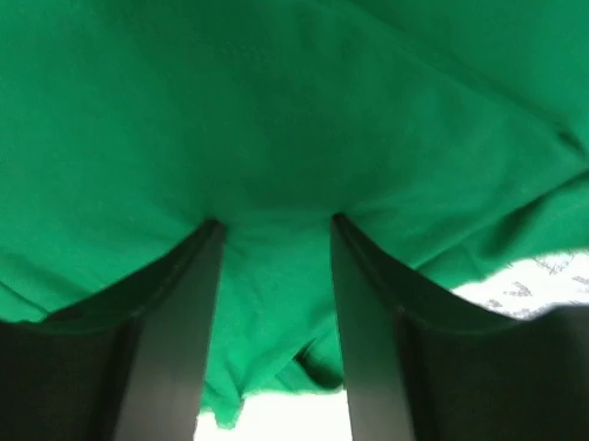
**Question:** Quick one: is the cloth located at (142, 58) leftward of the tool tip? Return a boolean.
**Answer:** true

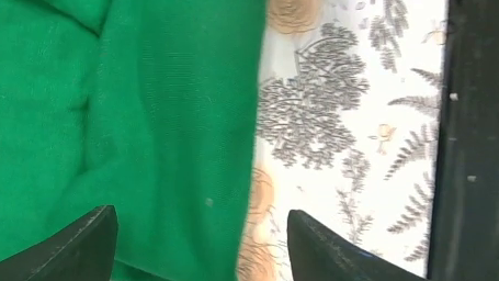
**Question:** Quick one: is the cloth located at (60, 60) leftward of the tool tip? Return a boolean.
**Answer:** true

